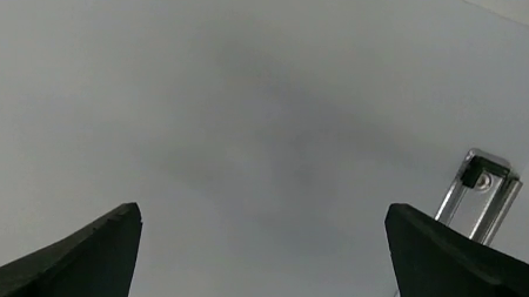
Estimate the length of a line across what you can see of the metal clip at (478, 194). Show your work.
Real size ≈ 3.0 cm
Opposite edges: (453, 181), (508, 211)
Size in the image = sqrt((508 - 453)^2 + (211 - 181)^2) = 63 px
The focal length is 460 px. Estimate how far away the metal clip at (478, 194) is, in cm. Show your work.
Depth = focal length * real size / size in the image = 460 * 3.0 / 63 = 21.9 cm
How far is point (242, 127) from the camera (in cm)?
21.9
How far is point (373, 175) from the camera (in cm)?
22.4
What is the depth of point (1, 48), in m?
0.212
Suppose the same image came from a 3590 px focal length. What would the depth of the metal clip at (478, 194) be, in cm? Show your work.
Depth = focal length * real size / size in the image = 3590 * 3.0 / 63 = 171.0 cm
